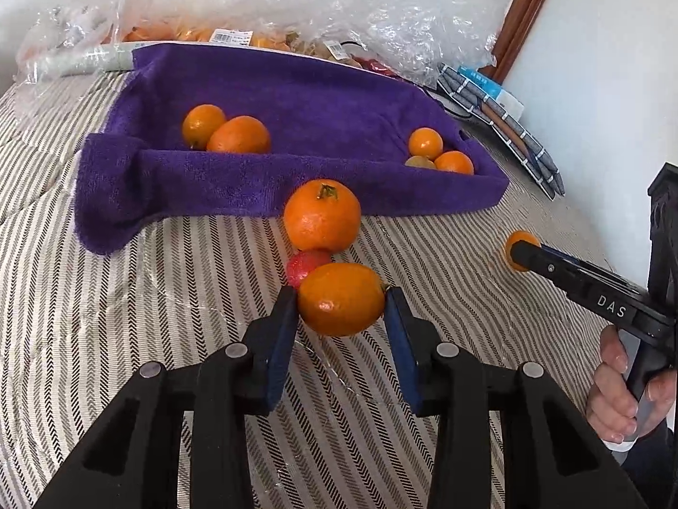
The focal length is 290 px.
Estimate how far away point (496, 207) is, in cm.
29.4
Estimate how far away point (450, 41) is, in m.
0.36
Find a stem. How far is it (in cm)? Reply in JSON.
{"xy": [327, 192], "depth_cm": 15.0}
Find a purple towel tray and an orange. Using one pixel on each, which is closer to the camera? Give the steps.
Purple towel tray: pixel (298, 175), depth ≈ 15.9 cm
Orange: pixel (341, 299), depth ≈ 10.6 cm
Compare the depths: 10.6 < 15.9
Closer to the camera: orange
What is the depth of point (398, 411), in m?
0.11
